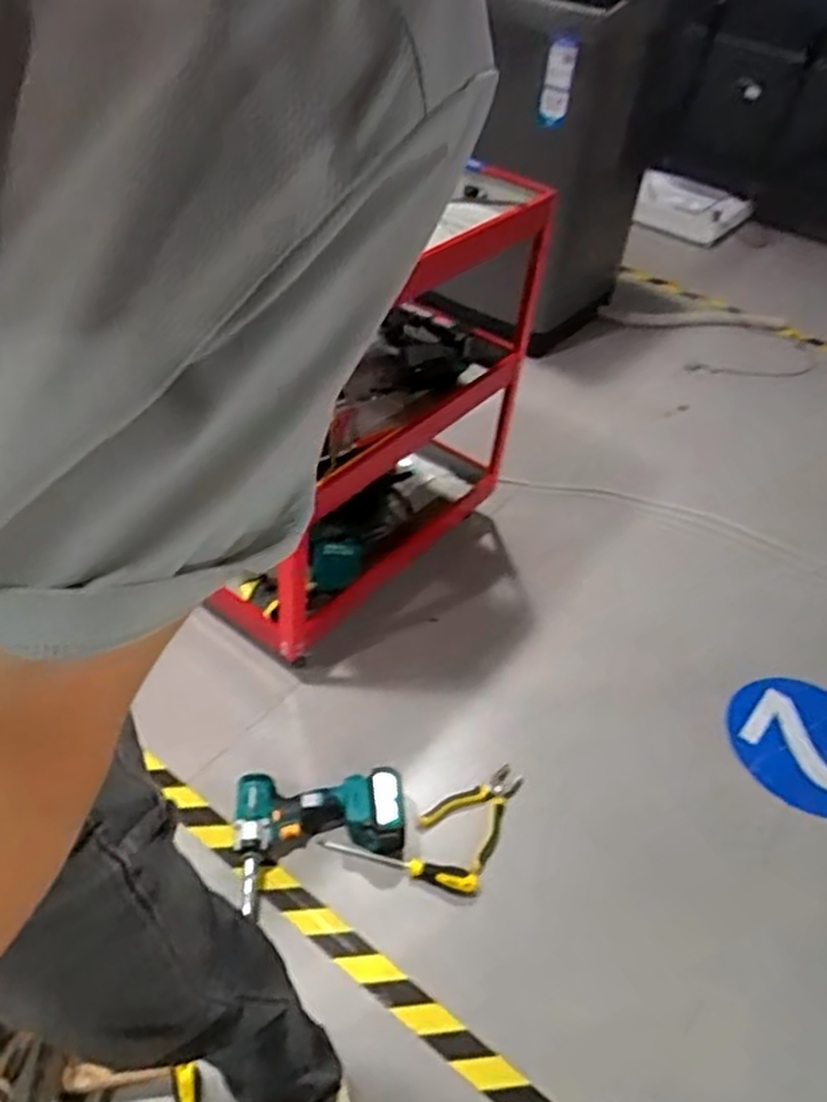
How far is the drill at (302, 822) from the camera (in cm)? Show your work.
Edge pixels: (235, 844), (405, 844)
True size across the line of sight ≈ 26.2 cm
Size in the image = 405 - 235 = 170 px
Focal length ≈ 800 px
Distance from the camera = focal length * true size / size in the image = 800 * 26.2 / 170 = 123.3 cm
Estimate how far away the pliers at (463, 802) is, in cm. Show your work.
Edge pixels: (417, 828), (522, 778)
True size across the line of sight ≈ 18.9 cm
Size in the image = sqrt((522 - 417)^2 + (828 - 778)^2) = 116 px
Distance from the camera = focal length * true size / size in the image = 800 * 18.9 / 116 = 130.3 cm
